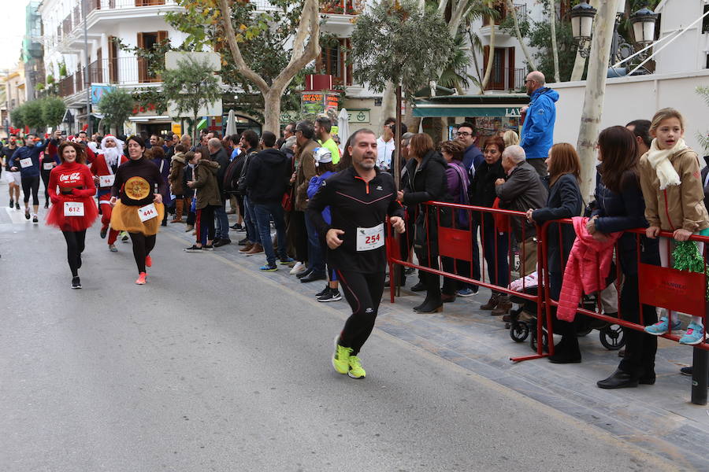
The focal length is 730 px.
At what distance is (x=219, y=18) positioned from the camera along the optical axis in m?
18.2

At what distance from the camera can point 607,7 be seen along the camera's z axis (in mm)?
10820

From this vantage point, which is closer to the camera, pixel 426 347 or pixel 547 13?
pixel 426 347

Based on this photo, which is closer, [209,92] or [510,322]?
[510,322]

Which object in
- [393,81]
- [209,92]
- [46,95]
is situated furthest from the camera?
[46,95]

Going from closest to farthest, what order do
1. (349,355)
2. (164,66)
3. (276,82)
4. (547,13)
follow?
1. (349,355)
2. (276,82)
3. (164,66)
4. (547,13)

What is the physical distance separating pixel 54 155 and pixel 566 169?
15.2 m

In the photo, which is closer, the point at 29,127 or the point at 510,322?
the point at 510,322

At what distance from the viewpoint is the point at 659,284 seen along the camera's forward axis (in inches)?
198

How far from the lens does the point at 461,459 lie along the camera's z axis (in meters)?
4.29

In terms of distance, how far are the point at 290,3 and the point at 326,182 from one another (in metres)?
23.3

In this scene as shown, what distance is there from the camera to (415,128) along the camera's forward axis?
67.1 ft

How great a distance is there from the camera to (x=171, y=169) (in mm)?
15945

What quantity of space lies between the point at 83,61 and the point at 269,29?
21.9 meters

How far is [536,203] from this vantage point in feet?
23.8

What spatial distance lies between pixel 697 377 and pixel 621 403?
533 mm

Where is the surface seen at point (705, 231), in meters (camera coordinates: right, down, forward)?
(2.30, -0.03, 4.80)

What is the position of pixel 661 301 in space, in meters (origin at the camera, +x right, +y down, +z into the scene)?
(2.11, 0.45, 5.04)

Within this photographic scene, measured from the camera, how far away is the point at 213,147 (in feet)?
45.0

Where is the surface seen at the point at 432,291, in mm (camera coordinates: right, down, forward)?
(848, 607, 7996)

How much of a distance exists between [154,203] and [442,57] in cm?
433

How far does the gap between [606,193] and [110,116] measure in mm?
31922

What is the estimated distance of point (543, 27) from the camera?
3306 cm
